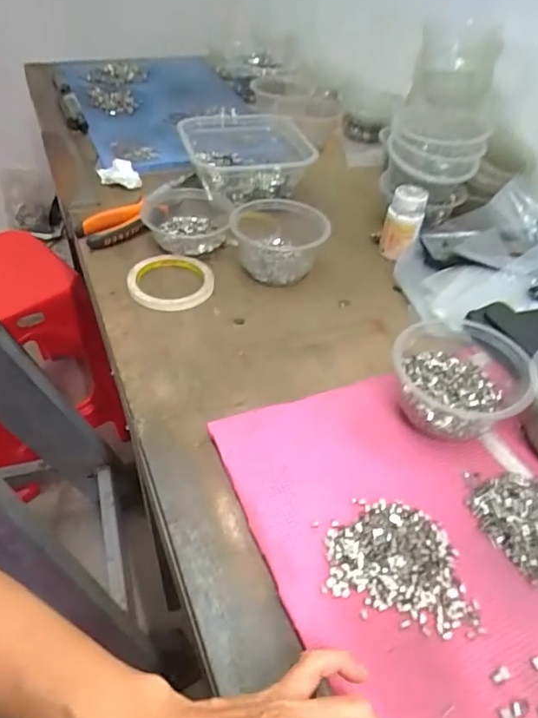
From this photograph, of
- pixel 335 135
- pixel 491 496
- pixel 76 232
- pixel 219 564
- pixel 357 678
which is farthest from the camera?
pixel 335 135

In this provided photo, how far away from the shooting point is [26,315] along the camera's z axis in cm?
95.7

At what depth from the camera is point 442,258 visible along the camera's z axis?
641 millimetres

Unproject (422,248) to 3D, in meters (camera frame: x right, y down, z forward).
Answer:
(0.192, -0.138, 0.645)

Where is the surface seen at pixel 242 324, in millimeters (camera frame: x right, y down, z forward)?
(-29, -38, 557)

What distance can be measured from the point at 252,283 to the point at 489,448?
1.039 feet

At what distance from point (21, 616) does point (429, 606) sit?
26.2 cm

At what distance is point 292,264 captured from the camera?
2.046 feet

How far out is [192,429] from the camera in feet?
1.490

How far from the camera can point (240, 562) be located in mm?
364

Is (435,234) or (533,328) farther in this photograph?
(435,234)

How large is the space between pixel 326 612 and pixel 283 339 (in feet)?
0.911

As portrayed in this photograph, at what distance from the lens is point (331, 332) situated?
55.7 centimetres

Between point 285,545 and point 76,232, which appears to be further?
point 76,232

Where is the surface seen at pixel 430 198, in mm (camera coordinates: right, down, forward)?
(204, -202, 650)

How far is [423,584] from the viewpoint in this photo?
1.134 feet

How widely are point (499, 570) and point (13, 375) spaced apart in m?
0.723

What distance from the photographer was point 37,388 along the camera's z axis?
0.829 metres

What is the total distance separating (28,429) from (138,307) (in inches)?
18.85

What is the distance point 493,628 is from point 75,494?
1053 millimetres

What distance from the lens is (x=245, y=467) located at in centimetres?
41.2

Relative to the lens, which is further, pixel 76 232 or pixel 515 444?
pixel 76 232

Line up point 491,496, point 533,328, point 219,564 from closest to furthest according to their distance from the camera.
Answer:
point 219,564, point 491,496, point 533,328
